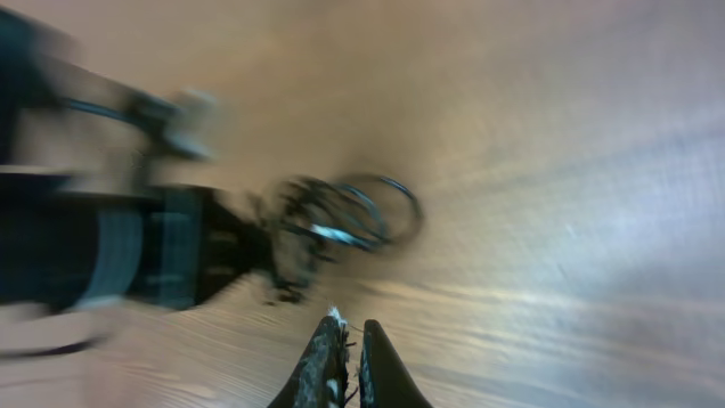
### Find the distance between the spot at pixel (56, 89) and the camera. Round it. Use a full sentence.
From the lens, the spot at pixel (56, 89) is about 16 centimetres away.

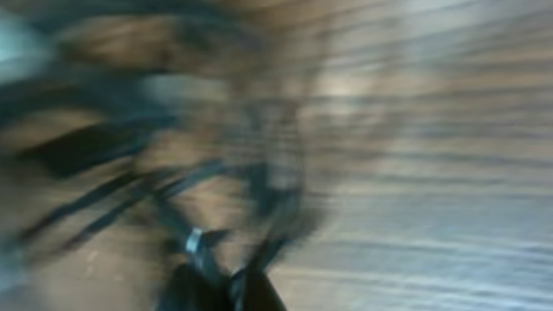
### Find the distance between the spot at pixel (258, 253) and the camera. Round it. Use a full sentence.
From the lens, the spot at pixel (258, 253) is about 26 centimetres away.

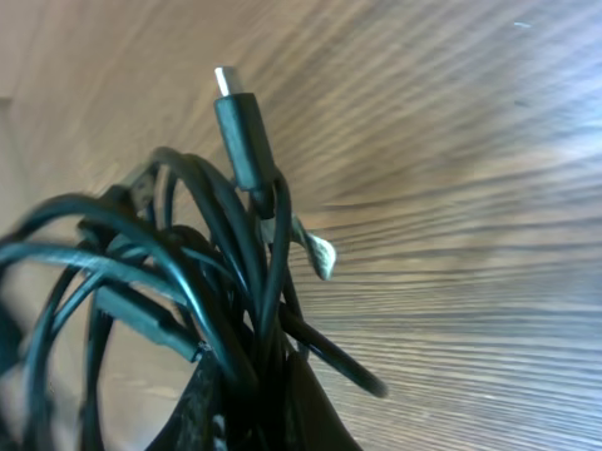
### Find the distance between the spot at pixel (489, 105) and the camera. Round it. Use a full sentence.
From the lens, the spot at pixel (489, 105) is about 18 centimetres away.

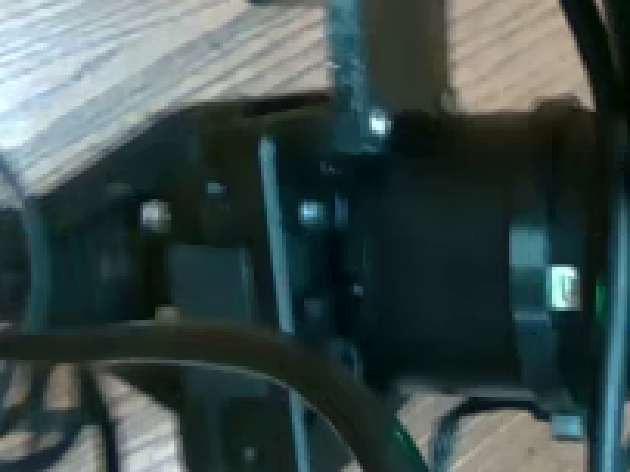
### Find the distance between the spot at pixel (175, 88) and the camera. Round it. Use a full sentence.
From the lens, the spot at pixel (175, 88) is about 45 centimetres away.

